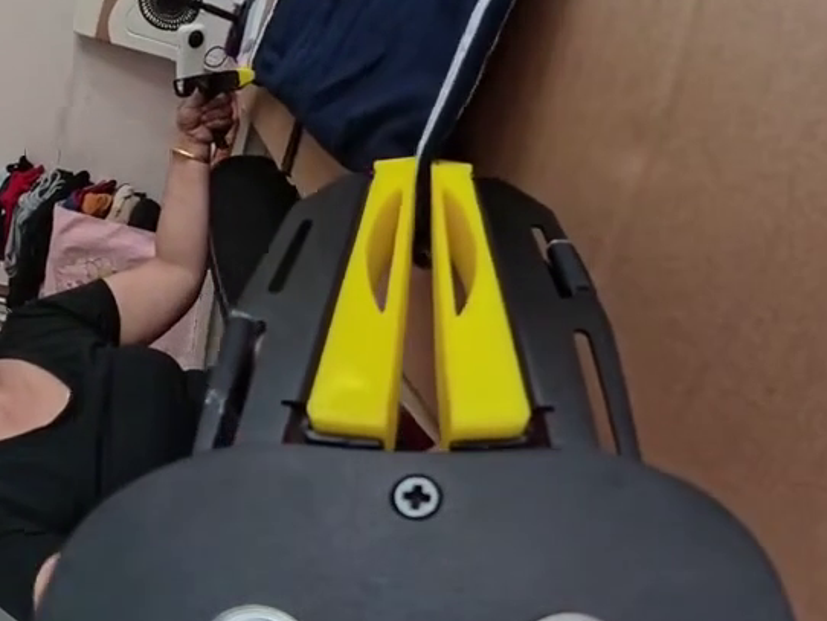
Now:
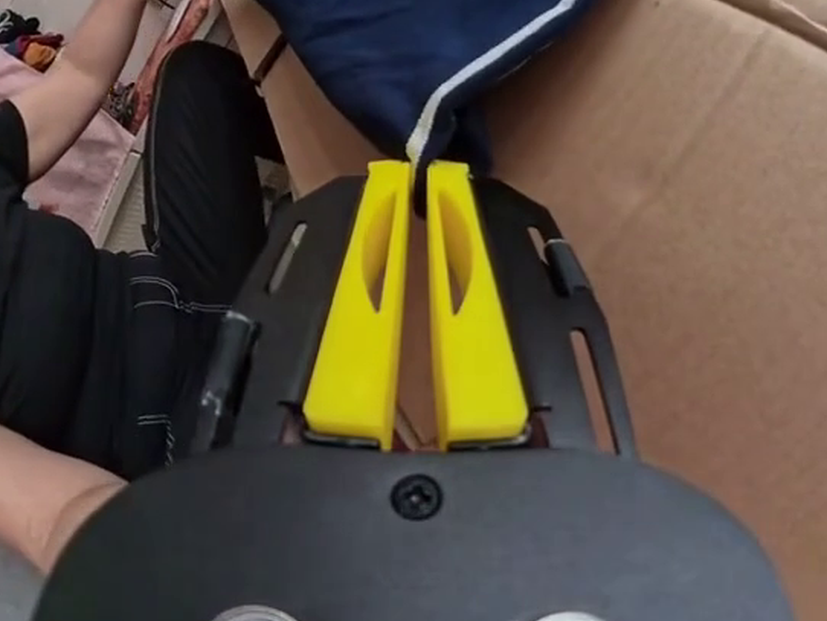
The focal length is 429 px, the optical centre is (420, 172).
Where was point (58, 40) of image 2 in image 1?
[112, 185]
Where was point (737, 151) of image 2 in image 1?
[730, 69]
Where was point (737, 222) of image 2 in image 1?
[757, 149]
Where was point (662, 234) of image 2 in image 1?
[677, 195]
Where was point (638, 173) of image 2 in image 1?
[631, 136]
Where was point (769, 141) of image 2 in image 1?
[761, 42]
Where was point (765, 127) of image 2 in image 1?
[751, 29]
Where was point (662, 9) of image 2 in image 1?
out of view
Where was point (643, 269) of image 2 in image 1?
[667, 243]
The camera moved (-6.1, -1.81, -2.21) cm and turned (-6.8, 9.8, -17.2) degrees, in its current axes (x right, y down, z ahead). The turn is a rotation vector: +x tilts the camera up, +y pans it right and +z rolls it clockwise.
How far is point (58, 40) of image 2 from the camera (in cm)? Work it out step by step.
In image 1: (112, 185)
Lens distortion: too large to triangulate
Depth: about 194.7 cm
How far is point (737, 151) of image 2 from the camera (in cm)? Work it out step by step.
In image 1: (730, 69)
Lens distortion: too large to triangulate
Depth: about 22.9 cm
